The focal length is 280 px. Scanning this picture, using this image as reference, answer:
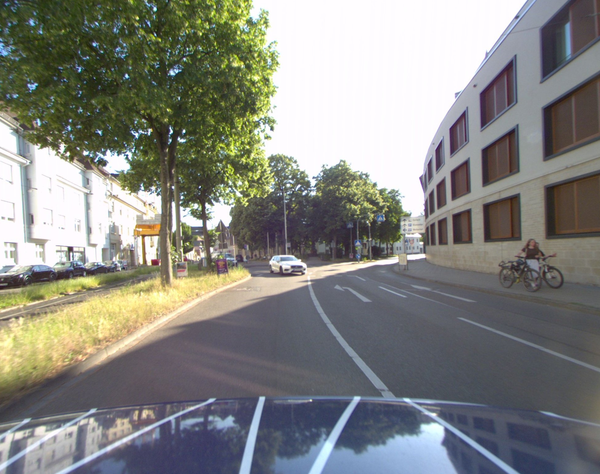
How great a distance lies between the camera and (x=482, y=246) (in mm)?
17162

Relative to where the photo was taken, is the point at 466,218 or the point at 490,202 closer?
the point at 490,202

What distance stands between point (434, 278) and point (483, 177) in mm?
6057

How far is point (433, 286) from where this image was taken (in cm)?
1400

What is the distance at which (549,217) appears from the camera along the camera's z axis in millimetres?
12233

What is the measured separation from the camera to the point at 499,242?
15437mm

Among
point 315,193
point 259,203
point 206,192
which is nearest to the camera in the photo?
point 206,192

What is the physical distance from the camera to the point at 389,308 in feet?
28.2

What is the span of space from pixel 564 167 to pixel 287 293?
1087 cm

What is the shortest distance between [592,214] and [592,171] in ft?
4.46

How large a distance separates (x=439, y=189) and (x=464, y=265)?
328 inches

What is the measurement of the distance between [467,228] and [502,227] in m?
4.06

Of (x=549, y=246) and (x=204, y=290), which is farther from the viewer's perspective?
(x=549, y=246)

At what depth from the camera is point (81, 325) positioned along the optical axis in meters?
5.16

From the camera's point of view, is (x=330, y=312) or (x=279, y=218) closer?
(x=330, y=312)

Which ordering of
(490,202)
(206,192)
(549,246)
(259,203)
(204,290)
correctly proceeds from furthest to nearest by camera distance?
(259,203)
(206,192)
(490,202)
(549,246)
(204,290)

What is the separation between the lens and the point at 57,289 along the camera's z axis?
11.7 m

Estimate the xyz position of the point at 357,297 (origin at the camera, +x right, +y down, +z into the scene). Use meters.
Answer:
(2.00, 2.28, 10.67)

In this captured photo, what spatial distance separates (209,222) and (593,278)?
19.4 m

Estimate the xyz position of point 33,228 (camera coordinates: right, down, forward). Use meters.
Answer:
(-24.18, -0.85, 22.36)

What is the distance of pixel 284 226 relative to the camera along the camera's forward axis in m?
42.3

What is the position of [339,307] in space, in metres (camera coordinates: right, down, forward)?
(1.11, 2.18, 8.73)

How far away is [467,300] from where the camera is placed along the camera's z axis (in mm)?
10105
